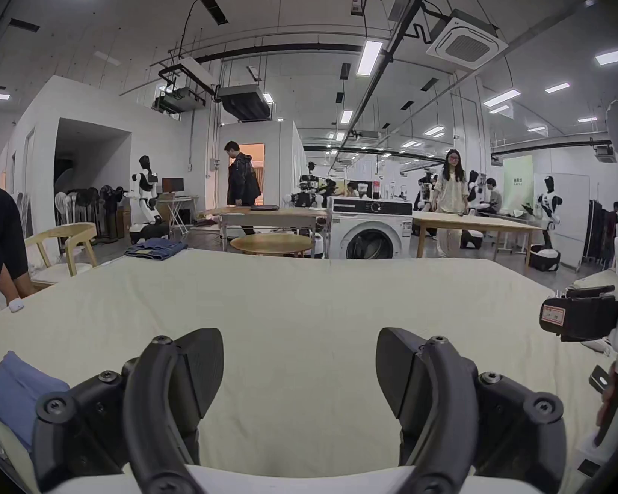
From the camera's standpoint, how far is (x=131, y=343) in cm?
30.7

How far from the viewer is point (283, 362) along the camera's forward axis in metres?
0.353

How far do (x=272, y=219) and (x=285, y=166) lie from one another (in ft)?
16.447

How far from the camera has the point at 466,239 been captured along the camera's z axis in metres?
3.444

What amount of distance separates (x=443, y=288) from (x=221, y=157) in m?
6.756

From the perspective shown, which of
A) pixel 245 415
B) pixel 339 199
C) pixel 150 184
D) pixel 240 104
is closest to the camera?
pixel 245 415

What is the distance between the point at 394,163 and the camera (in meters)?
7.338

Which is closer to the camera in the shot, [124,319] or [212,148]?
[124,319]

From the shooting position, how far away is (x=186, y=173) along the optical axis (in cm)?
525.3

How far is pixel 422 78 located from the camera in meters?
5.151

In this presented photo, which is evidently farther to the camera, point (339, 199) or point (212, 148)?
point (212, 148)

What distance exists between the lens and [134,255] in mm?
774

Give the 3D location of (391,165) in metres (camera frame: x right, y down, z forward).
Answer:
(3.154, -3.033, 7.362)

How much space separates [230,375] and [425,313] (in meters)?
0.505

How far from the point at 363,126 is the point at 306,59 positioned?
3760 millimetres

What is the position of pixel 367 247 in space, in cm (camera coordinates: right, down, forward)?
(42.3, 0.7, 150.0)

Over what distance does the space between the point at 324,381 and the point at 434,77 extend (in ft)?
28.145

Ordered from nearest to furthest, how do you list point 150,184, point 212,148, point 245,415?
point 245,415, point 150,184, point 212,148

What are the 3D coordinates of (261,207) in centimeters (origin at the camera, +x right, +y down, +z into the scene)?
(-37.0, -30.7, 162.8)

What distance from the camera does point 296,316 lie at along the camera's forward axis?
51.3cm

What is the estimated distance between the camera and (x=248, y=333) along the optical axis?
42.4cm

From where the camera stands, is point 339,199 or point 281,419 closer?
point 281,419

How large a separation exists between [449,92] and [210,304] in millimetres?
7555
